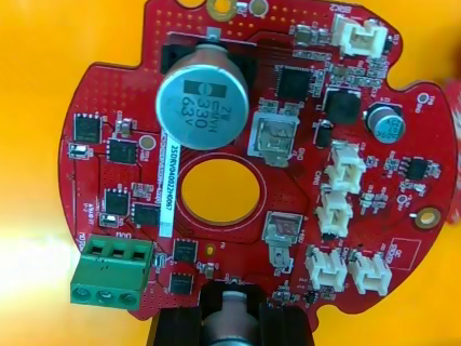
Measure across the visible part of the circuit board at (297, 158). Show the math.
Actual span ~ 14.2 cm
Edge pixels: (61, 145), (455, 167)
Span in the image = sqrt((455 - 61)**2 + (167 - 145)**2) = 395 px
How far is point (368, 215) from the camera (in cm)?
15.1
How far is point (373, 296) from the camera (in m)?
0.194
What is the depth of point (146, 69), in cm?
13.0
